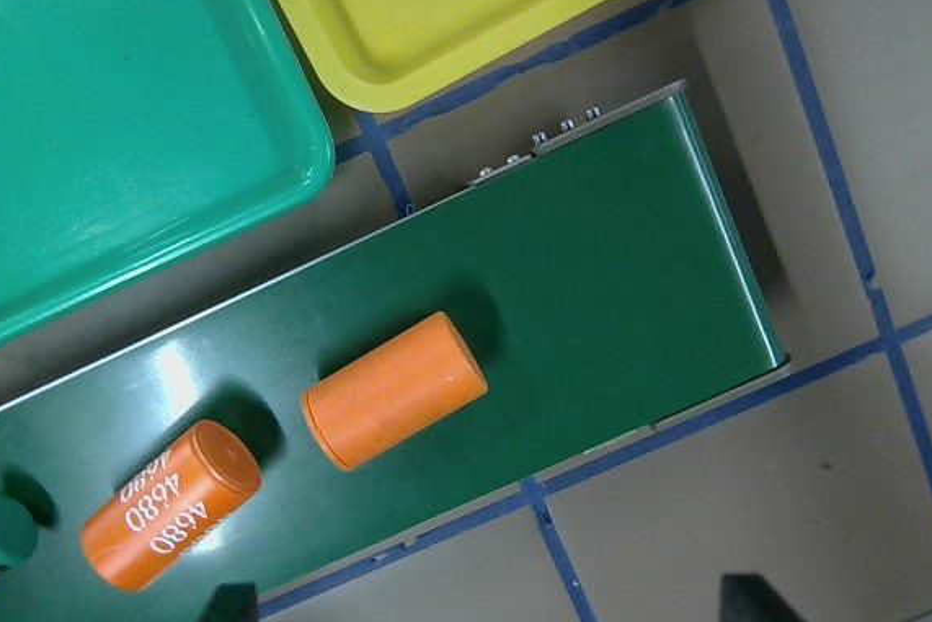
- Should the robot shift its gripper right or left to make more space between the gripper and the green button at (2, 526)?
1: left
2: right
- 2
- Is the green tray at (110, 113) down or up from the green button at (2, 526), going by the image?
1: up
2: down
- 1
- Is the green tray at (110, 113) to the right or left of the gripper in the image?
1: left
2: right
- 1
